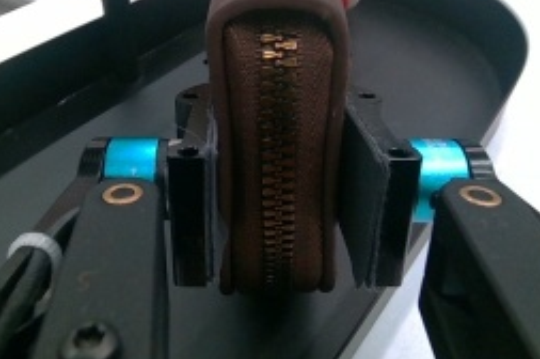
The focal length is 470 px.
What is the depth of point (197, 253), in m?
0.085
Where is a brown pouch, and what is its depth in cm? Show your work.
Location: (276, 24)
Endpoints: (212, 98), (344, 98)
Size in pixels = 344 - 212 = 132 px
Real size ≈ 2.3 cm
Distance from the camera = focal length · real size / size in pixels = 470 · 2.3 / 132 = 8.2 cm
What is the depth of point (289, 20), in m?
0.074
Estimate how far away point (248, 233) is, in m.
0.091
